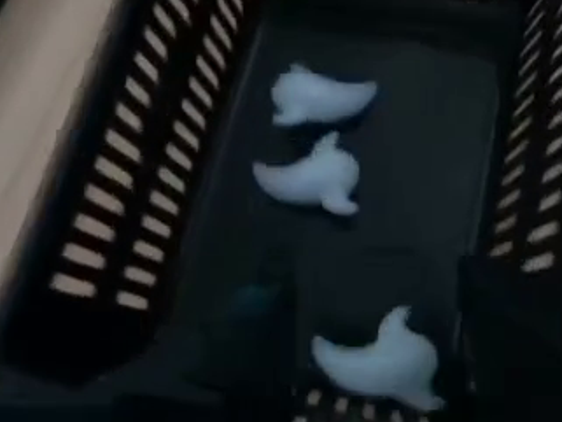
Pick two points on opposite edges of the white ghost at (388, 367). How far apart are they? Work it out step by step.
True size ≈ 2.7 cm
Edges: (338, 385), (434, 352)
Size in the image = √((434 − 338)² + (385 − 352)²) = 102 px
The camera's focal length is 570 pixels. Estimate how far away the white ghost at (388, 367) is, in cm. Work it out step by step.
Distance from the camera = focal length × true size / size in the image = 570 × 2.7 / 102 = 15.1 cm
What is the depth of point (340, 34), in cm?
18.6
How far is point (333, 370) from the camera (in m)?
0.148
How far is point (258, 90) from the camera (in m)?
0.181
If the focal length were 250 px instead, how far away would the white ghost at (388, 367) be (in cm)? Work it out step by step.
Distance from the camera = focal length × true size / size in the image = 250 × 2.7 / 102 = 6.6 cm
